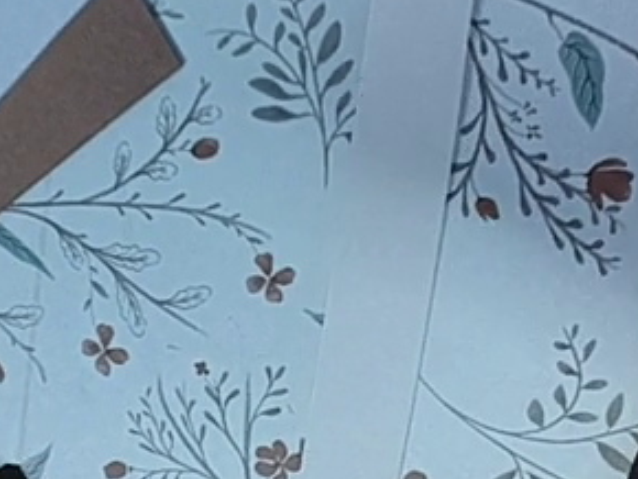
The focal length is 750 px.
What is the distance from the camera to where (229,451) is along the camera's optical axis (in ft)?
0.648

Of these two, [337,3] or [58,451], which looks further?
[58,451]

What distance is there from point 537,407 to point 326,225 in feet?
0.229

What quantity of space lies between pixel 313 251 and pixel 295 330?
0.021m

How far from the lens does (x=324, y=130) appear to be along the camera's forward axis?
0.617 ft

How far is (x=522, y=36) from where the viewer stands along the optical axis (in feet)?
0.571

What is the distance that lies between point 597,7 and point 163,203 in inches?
4.87

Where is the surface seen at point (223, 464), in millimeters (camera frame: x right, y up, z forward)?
(-26, -62, 198)

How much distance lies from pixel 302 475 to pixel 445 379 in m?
0.046

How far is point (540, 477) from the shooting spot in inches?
6.94

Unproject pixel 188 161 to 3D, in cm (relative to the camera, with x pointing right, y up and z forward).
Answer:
(-3.5, 2.1, 19.8)

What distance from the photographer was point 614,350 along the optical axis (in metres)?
0.171

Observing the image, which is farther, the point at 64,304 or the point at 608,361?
the point at 64,304

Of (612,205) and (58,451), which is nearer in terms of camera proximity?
(612,205)

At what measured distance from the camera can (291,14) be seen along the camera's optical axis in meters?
0.190

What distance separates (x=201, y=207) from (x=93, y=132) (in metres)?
0.040

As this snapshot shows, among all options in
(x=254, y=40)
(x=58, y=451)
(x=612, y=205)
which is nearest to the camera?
(x=612, y=205)

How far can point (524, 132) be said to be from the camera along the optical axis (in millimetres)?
175

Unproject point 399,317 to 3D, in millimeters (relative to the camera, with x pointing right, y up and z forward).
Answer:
(20, -19, 184)

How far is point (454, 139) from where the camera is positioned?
180 millimetres

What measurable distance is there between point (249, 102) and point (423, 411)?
9.1 centimetres

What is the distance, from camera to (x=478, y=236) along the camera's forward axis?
0.179m

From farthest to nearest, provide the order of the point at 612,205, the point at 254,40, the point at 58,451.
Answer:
the point at 58,451 > the point at 254,40 > the point at 612,205
